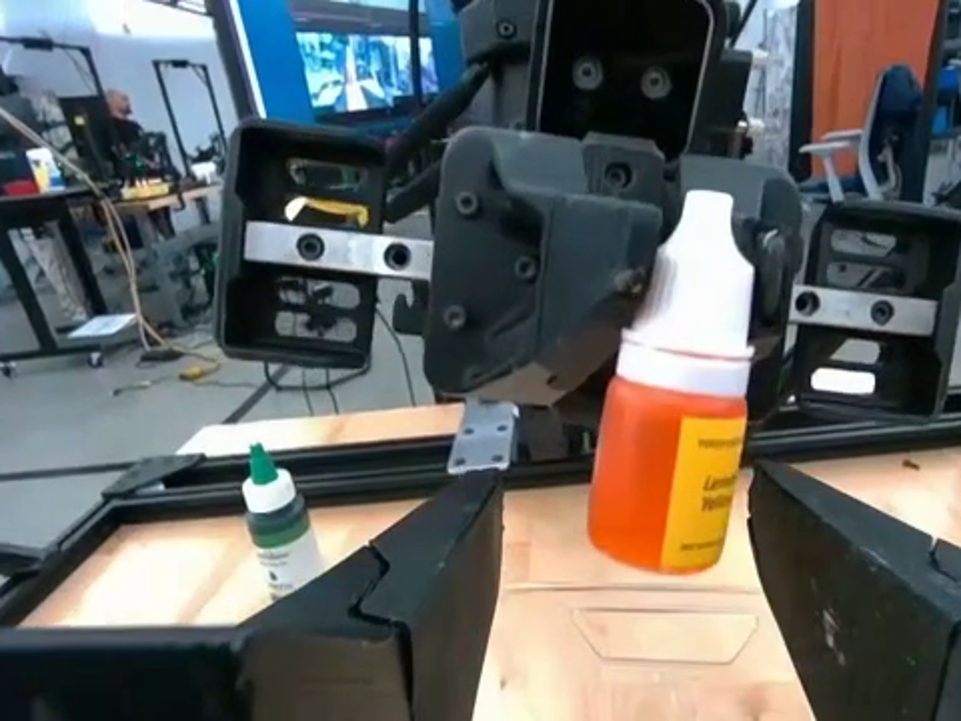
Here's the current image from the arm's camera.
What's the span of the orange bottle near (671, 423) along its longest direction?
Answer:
Around 1.8 inches
